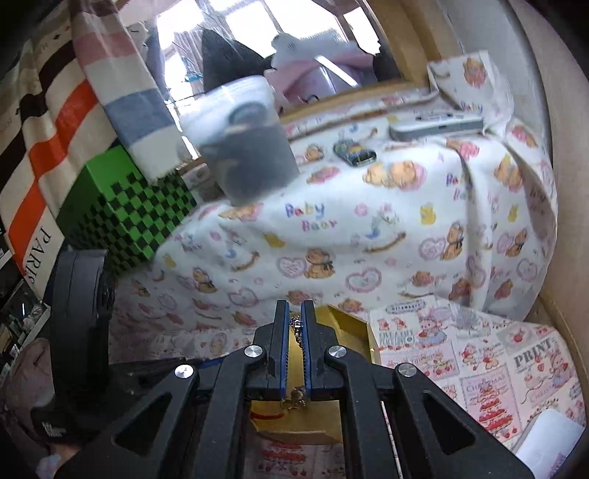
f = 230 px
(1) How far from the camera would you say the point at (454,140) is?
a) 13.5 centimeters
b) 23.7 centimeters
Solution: a
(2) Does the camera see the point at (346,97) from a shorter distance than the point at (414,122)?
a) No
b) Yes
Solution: a
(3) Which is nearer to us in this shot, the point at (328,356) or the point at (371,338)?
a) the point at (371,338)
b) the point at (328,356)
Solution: b
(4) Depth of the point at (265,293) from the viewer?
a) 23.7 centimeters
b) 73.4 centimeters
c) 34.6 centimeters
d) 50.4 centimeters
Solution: a
